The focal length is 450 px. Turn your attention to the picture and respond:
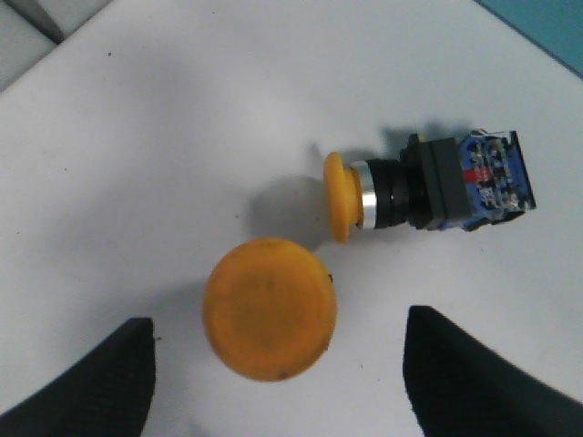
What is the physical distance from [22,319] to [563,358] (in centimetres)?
23.7

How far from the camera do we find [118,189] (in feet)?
0.710

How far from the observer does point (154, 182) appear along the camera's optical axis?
0.708 feet

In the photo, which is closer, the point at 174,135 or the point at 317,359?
the point at 317,359

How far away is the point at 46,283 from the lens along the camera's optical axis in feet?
0.683

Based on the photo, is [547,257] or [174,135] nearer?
[547,257]

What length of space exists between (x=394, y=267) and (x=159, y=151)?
0.124m

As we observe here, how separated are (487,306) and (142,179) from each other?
168 mm

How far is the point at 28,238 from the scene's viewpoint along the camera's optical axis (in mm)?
213

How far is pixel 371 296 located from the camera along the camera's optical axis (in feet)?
0.649

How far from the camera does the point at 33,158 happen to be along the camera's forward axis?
0.731 feet

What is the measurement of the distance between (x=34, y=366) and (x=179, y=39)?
0.556ft

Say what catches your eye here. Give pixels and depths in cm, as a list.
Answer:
- white counter [164, 146]: 21.9 cm
- upright yellow button [270, 307]: 12.5 cm

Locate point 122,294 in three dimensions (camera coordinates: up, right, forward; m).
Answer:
(-0.044, -0.077, 0.205)

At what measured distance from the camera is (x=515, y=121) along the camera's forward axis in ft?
0.687

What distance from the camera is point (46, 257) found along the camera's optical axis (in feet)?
0.692

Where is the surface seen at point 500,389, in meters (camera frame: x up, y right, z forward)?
(-0.030, 0.033, 0.072)

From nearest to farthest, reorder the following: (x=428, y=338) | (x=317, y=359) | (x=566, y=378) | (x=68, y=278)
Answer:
(x=428, y=338) → (x=317, y=359) → (x=566, y=378) → (x=68, y=278)
